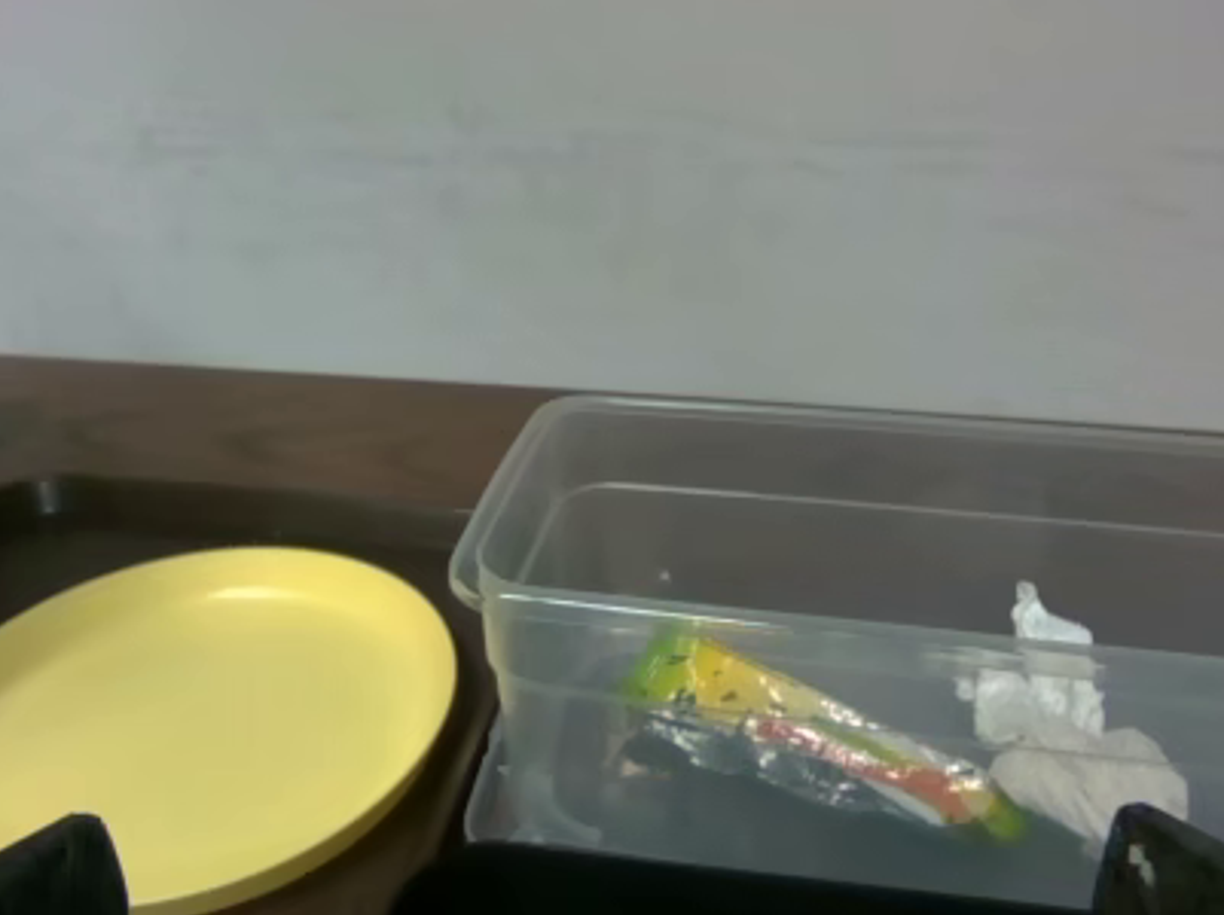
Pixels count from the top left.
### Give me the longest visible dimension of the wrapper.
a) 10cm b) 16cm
a

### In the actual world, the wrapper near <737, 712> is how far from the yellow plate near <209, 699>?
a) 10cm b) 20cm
b

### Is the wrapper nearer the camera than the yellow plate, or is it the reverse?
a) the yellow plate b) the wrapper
b

